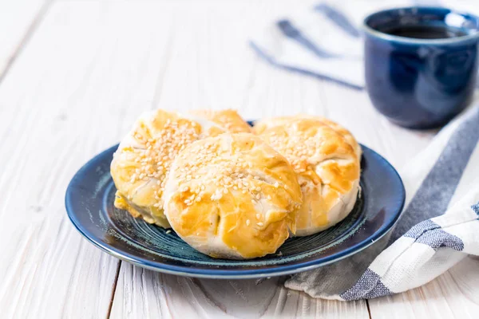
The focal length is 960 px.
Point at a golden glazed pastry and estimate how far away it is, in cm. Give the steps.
Position in the image: (231, 197)
Edge pixels: (168, 181), (295, 211)
Span in pixels = √((295 − 168)² + (211 − 181)²) = 130 px
Actual span ≈ 6.5 cm
Depth = focal length × actual span ÷ span in pixels = 960 × 6.5 ÷ 130 = 48.0 cm
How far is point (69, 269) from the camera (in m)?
0.510
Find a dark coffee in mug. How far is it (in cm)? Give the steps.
Position in the image: (425, 32)
Edge pixels: (381, 30), (467, 33)
Span in pixels = √((467 − 381)² + (33 − 30)²) = 86 px
Actual span ≈ 6.1 cm
Depth = focal length × actual span ÷ span in pixels = 960 × 6.1 ÷ 86 = 68.1 cm
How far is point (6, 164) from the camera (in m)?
0.631
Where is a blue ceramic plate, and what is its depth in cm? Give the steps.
Position in the image: (192, 262)
Edge pixels: (75, 226), (393, 224)
Span in pixels = √((393 − 75)² + (226 − 224)²) = 318 px
Actual span ≈ 16.5 cm
Depth = focal length × actual span ÷ span in pixels = 960 × 16.5 ÷ 318 = 49.8 cm
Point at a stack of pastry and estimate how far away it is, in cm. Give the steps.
Position in the image: (235, 179)
Edge pixels: (111, 172), (358, 182)
Span in pixels = √((358 − 111)² + (182 − 172)²) = 247 px
Actual span ≈ 12.8 cm
Depth = focal length × actual span ÷ span in pixels = 960 × 12.8 ÷ 247 = 49.7 cm
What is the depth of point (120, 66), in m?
0.818
